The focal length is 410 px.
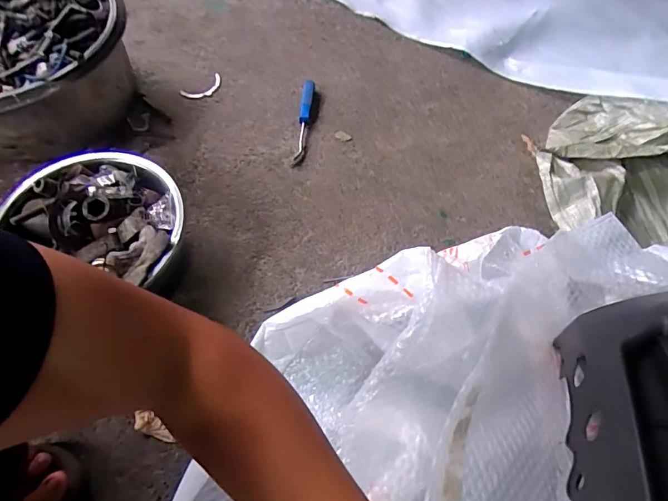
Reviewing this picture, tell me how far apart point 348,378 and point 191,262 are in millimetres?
307

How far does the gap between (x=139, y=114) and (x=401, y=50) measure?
54.6 centimetres

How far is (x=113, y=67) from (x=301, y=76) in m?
0.372

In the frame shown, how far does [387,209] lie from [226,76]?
0.482 meters

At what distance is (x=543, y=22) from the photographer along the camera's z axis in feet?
2.802

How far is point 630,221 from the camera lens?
0.678 meters

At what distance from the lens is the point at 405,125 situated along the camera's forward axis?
0.791 meters

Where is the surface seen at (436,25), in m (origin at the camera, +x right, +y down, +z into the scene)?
(0.221, -0.483, 0.890)

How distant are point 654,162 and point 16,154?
111.7 centimetres

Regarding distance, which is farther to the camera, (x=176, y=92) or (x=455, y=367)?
(x=176, y=92)

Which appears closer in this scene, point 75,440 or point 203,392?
point 203,392

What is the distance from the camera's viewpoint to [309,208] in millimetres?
711

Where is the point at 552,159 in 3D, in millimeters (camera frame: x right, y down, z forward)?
(351, -146, 665)

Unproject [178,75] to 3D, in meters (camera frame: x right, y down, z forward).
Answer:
(-0.332, -0.373, 0.885)

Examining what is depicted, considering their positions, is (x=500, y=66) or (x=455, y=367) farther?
(x=500, y=66)

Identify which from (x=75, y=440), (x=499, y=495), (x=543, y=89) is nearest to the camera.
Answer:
(x=499, y=495)

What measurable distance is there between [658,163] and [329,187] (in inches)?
22.70

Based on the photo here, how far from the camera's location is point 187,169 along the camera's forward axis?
2.499ft

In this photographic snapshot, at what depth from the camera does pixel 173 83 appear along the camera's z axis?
880 mm

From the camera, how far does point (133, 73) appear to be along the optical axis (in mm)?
868

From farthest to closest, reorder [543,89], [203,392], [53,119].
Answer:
[543,89]
[53,119]
[203,392]

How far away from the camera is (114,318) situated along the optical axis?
0.860ft

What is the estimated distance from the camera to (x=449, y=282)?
18.99 inches
